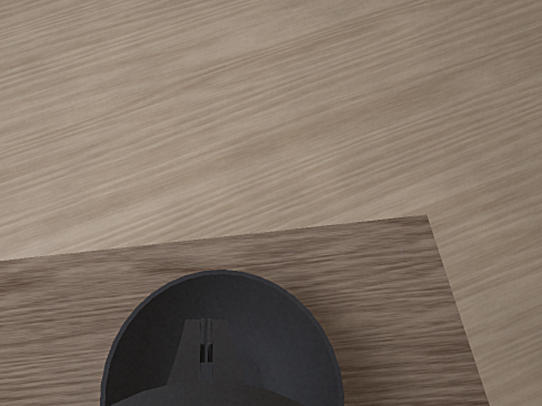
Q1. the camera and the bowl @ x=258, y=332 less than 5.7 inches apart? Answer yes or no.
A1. no

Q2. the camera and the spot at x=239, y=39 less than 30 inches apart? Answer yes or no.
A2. yes

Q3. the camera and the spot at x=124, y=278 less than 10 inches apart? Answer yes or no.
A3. no

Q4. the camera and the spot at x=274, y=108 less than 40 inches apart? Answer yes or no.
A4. yes

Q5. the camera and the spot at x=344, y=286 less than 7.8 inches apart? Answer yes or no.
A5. no

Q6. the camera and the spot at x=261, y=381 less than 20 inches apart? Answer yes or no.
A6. yes

